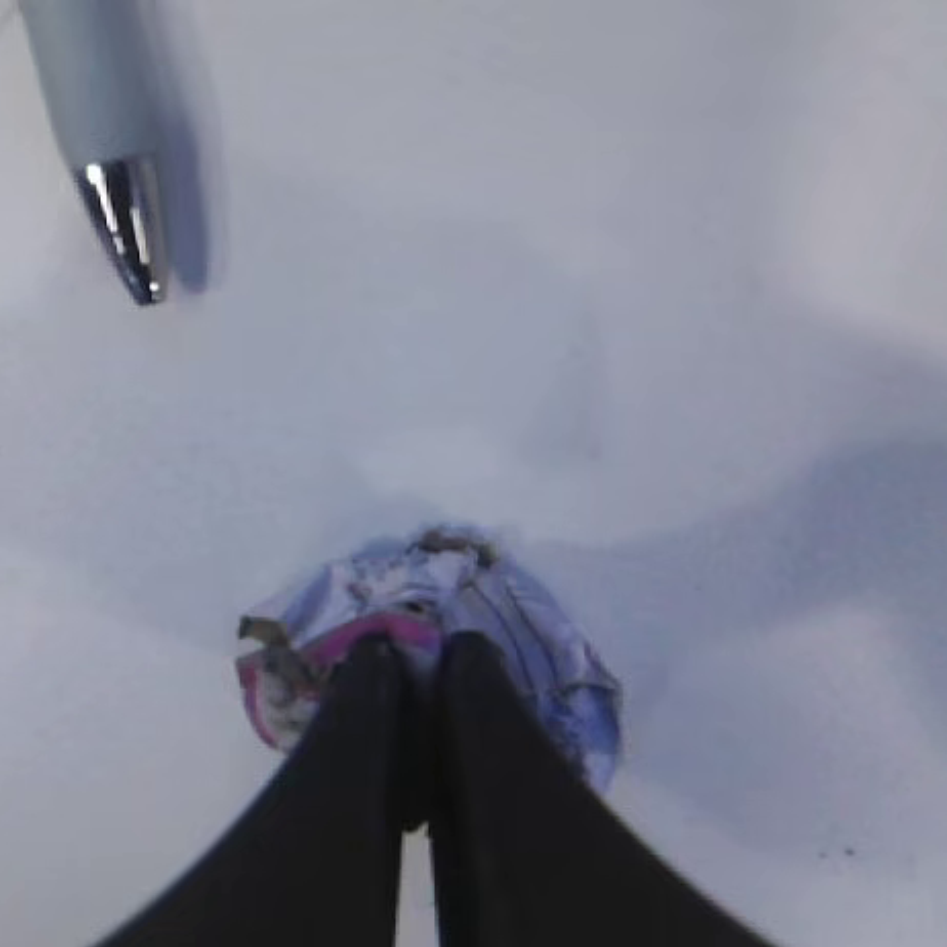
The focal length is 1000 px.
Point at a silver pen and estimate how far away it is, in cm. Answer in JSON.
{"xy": [87, 42], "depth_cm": 10.9}
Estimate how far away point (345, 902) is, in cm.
6.8
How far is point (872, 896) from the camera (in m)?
0.13
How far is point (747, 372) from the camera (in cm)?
11.8
